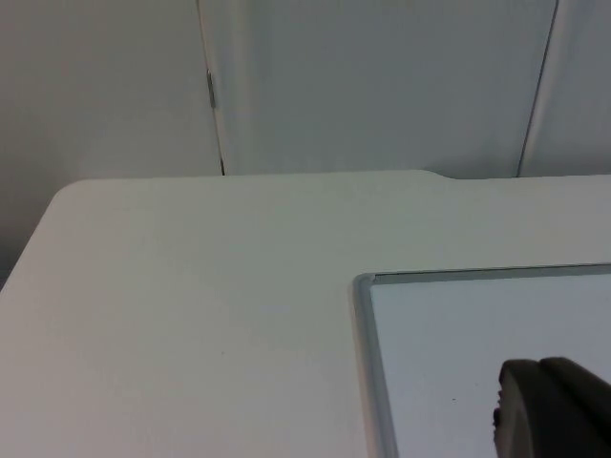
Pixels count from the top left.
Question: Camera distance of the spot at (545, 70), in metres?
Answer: 0.721 m

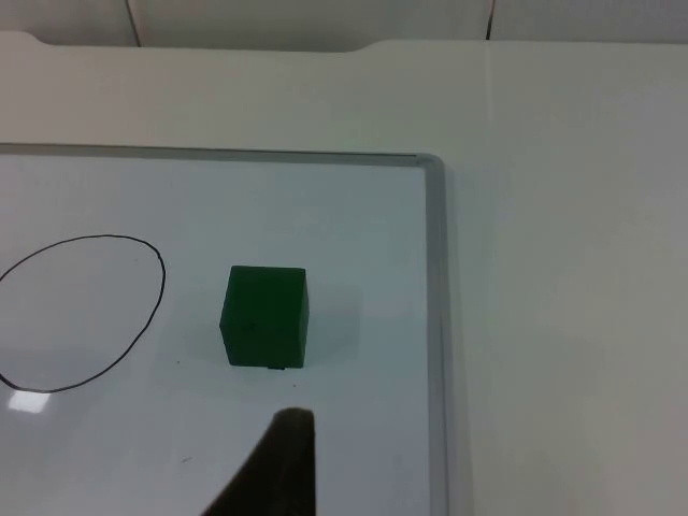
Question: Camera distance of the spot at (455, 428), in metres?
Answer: 0.408 m

